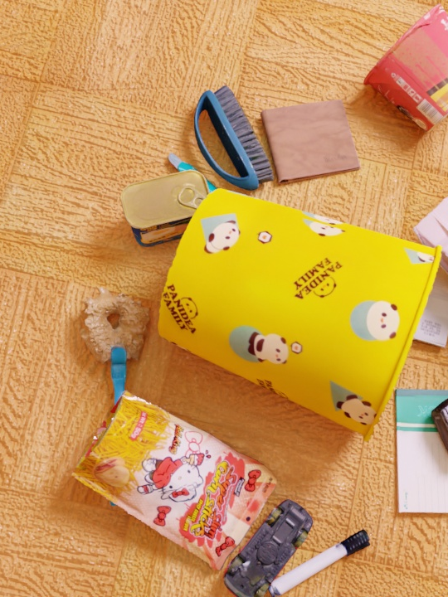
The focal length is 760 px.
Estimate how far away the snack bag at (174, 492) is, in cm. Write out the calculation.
Edges: (100, 428), (251, 526)
True span: about 20.1 cm
Span in pixels = sqrt((251 - 100)^2 + (526 - 428)^2) = 180 px
Depth = focal length * true span / span in pixels = 760 * 20.1 / 180 = 84.9 cm
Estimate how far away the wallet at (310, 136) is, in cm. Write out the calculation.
Edges: (268, 147), (351, 132)
True span: about 10.9 cm
Span in pixels = sqrt((351 - 268)^2 + (147 - 132)^2) = 84 px
Depth = focal length * true span / span in pixels = 760 * 10.9 / 84 = 98.6 cm
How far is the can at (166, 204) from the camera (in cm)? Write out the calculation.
Edges: (123, 212), (211, 189)
True span: about 11.0 cm
Span in pixels = sqrt((211 - 123)^2 + (212 - 189)^2) = 91 px
Depth = focal length * true span / span in pixels = 760 * 11.0 / 91 = 91.9 cm
